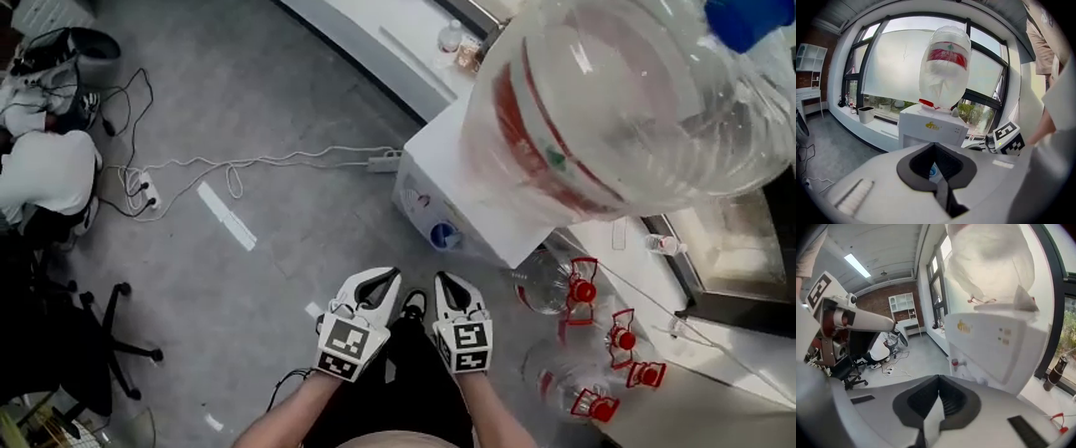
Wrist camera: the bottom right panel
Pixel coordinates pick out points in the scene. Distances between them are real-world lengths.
- How far would I have to move to get from the spot at (880, 295) to the spot at (930, 356) in a straight line?
- Roughly 3.31 m.
- Who's closer to the camera, the spot at (930, 356) or the spot at (907, 300)?
- The spot at (930, 356).
- what is distance of the spot at (950, 312) to the camera
- Roughly 1.58 m.
- Relative to the camera, is the spot at (880, 295) nearer than the spot at (931, 371)? Reply YES or NO.
- NO.
